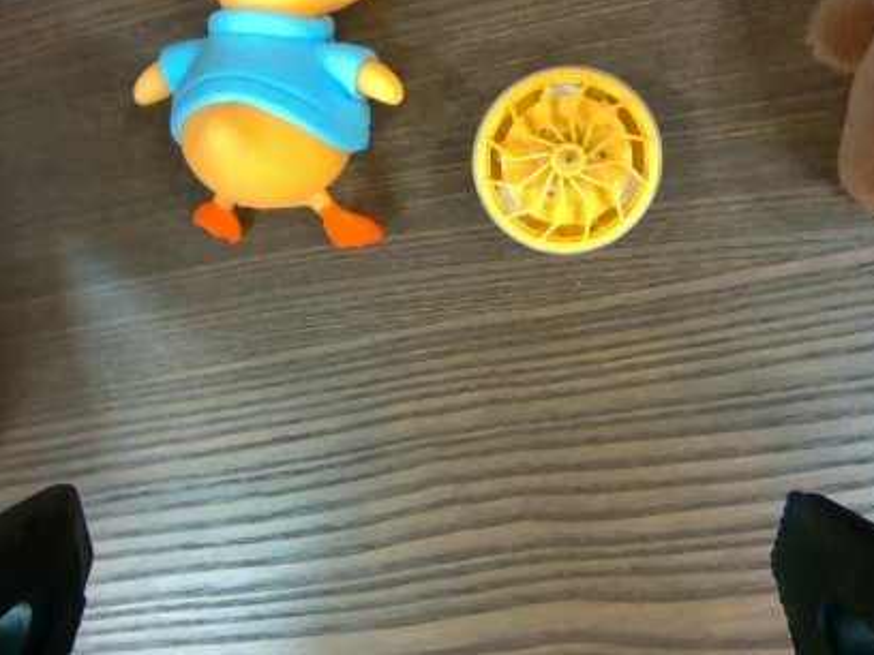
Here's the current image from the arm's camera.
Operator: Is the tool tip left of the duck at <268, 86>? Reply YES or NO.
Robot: NO
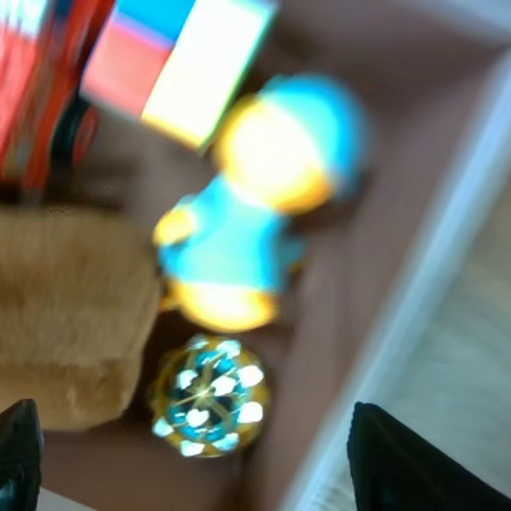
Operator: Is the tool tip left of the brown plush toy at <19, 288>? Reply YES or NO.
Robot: NO
